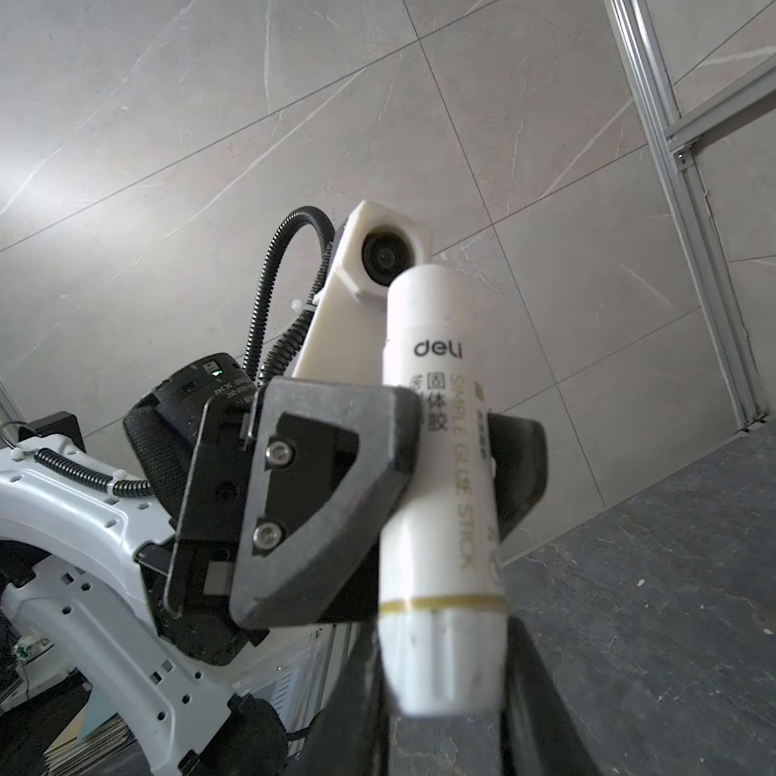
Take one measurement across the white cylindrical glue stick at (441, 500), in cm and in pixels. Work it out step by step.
Physical size ≈ 8.8 cm
Edge pixels: (441, 266), (441, 715)
Size in the image = 715 - 266 = 449 px
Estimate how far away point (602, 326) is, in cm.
69.9
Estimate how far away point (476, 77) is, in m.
0.63
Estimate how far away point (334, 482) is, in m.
0.13
